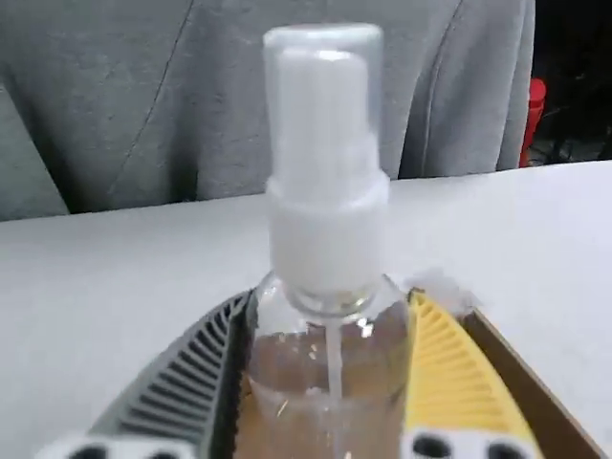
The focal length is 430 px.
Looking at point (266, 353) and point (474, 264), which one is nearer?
point (266, 353)

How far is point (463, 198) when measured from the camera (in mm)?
426

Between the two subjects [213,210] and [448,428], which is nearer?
[448,428]

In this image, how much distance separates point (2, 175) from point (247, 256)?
19.6 centimetres

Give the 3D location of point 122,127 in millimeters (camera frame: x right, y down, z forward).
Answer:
(-139, -78, 329)

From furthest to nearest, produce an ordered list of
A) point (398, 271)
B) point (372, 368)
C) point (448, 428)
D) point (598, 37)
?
point (598, 37) → point (398, 271) → point (372, 368) → point (448, 428)

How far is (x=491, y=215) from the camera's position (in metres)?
0.41

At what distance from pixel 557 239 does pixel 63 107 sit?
41.5 cm

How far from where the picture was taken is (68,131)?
327mm

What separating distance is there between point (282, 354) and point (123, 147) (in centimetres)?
29.0

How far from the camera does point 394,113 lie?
14.75 inches

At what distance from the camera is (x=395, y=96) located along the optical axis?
1.197 feet

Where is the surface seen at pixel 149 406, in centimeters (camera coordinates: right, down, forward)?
(-3.0, 3.4, 8.3)

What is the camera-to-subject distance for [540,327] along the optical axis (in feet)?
0.99

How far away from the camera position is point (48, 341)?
266 mm

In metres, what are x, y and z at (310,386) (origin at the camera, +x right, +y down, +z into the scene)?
(0.001, 0.038, 0.106)

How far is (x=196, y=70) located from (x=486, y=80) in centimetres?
26.0

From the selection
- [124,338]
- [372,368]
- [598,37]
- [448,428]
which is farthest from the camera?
[598,37]

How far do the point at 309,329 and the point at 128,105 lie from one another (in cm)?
27.5

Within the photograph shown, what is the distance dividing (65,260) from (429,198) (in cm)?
32.1

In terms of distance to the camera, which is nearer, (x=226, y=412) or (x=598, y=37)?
(x=226, y=412)

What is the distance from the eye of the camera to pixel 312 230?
92 mm

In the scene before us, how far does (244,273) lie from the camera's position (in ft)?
1.06
